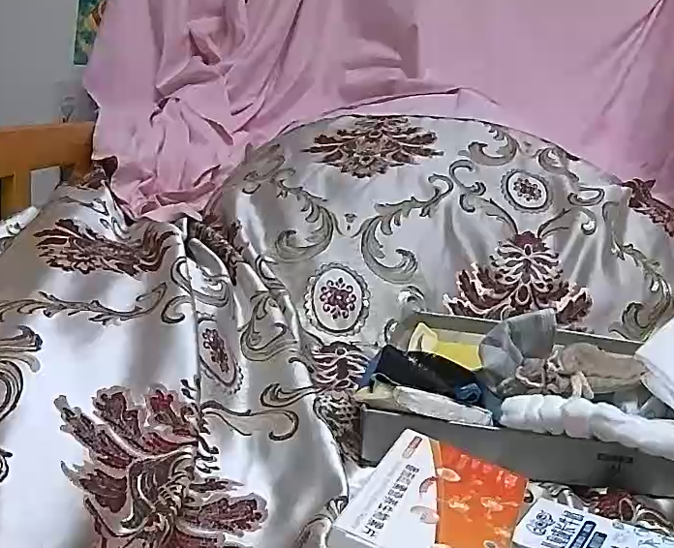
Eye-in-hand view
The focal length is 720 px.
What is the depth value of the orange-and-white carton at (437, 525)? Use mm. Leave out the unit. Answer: 311
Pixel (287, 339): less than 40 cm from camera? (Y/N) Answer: N
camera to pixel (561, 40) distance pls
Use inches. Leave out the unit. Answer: 46.8
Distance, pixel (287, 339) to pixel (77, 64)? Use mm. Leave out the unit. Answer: 1011
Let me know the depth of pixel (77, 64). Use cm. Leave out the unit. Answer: 132.8
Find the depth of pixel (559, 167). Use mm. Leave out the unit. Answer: 894
